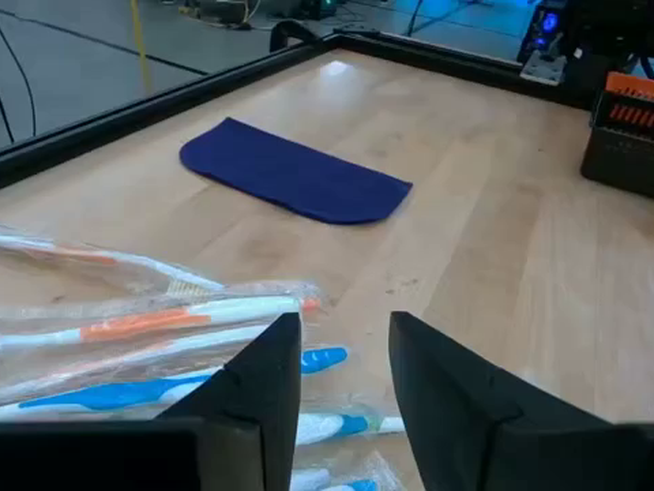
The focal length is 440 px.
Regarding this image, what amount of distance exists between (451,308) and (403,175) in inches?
6.38

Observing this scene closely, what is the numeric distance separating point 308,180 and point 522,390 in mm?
307

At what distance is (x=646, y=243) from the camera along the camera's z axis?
14.34 inches

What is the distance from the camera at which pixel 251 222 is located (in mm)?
312

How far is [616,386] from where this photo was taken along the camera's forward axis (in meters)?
0.24

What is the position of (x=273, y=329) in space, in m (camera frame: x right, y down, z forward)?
(-0.012, 0.018, 0.094)

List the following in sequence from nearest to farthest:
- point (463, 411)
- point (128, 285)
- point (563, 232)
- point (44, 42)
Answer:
point (463, 411), point (128, 285), point (563, 232), point (44, 42)

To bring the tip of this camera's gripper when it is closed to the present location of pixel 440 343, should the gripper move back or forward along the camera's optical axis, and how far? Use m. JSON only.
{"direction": "back", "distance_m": 0.022}

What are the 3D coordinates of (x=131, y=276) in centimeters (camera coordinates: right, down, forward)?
(-11.6, 1.8, 25.5)

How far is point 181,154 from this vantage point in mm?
367

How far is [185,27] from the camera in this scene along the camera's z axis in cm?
386.0

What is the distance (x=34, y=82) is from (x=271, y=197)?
9.715 ft

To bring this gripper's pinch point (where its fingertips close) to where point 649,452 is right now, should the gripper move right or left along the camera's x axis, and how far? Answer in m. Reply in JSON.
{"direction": "right", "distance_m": 0.023}

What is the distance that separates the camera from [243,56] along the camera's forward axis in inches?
134.53

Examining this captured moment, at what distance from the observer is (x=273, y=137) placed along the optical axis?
1.374 feet

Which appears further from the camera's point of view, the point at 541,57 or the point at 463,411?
the point at 541,57

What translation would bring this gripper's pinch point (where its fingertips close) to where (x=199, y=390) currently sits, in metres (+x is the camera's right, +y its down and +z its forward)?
(-0.023, 0.002, -0.044)

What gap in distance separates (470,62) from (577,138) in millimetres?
227

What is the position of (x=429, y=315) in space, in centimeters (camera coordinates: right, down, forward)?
(6.1, 4.2, 26.6)

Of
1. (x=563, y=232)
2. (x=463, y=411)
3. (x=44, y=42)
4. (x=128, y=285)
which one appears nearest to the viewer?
(x=463, y=411)

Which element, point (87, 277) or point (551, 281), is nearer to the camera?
point (87, 277)

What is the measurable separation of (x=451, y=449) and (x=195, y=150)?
13.82 inches

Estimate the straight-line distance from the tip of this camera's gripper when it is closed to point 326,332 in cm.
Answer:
13.7

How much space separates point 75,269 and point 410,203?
24.8cm

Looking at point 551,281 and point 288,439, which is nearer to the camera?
point 288,439

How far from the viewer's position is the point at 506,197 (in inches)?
15.53

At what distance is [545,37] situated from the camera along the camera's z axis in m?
0.71
